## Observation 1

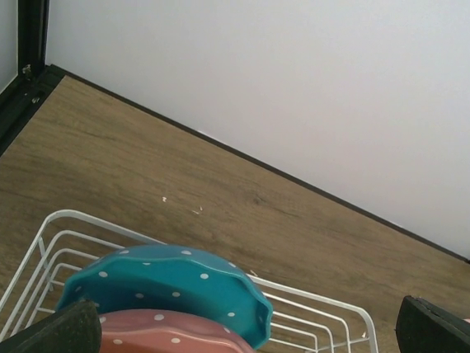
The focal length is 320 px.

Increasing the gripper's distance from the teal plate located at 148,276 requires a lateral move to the right.
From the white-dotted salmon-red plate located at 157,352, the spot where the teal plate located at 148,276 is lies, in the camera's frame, 1.4 cm left, 5.5 cm up and 2.3 cm forward.
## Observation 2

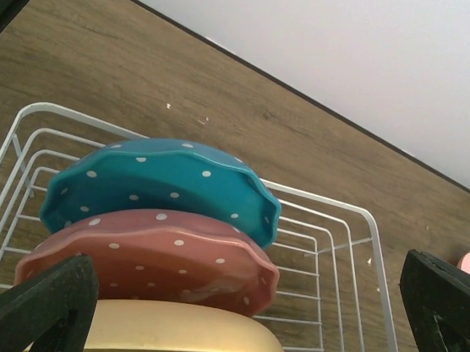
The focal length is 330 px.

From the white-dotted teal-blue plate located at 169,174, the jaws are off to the right as seen in the photo.
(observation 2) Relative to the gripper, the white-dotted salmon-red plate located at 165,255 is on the left.
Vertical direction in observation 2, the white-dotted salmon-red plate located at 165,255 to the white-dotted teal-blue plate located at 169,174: up.
